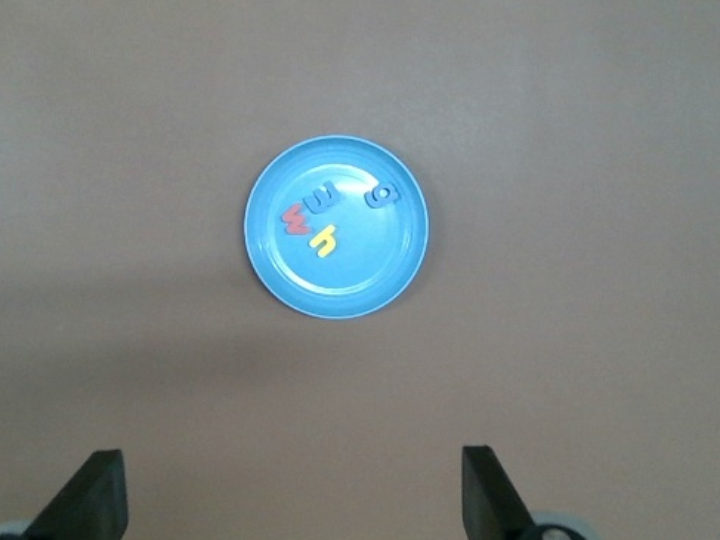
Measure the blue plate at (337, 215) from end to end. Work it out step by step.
True size ~ 19.7 cm
Edges: (244, 227), (428, 227)
Apparent size = 428 - 244 = 184 px
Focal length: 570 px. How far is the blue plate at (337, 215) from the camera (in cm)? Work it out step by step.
Distance = focal length * true size / apparent size = 570 * 19.7 / 184 = 61.0 cm
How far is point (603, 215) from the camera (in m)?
0.640
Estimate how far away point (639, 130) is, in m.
0.631
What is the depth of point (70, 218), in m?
0.632
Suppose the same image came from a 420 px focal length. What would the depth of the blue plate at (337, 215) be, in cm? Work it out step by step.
Distance = focal length * true size / apparent size = 420 * 19.7 / 184 = 45.0 cm
